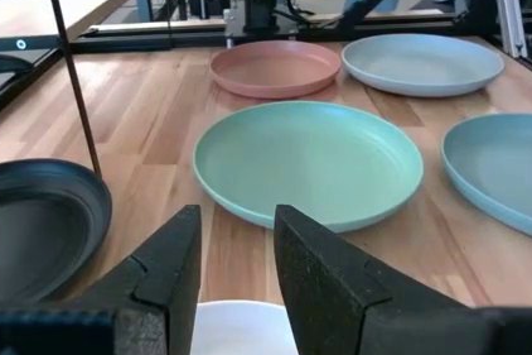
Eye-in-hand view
### how far till the fingertips are even with the pale green plate at pixel (313, 156)
Measure in cm. Leave out the unit.
29.2

### how much left or right till im lined up with the pale green plate at pixel (313, 156)
Measure in cm. Leave out the unit. Use signs: + is left.
-9.8

